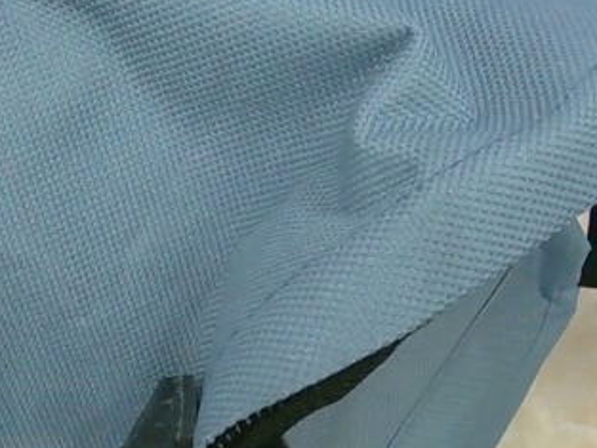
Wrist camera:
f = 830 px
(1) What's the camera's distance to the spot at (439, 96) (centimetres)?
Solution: It's about 11.6 cm away.
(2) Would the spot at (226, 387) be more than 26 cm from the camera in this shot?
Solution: No.
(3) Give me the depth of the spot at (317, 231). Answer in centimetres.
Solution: 11.6 cm.
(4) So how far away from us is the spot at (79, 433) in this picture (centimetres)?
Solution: It's roughly 13.4 cm from the lens.
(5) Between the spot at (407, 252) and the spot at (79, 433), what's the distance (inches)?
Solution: They're about 2.6 in apart.
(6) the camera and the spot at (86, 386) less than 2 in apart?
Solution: No.
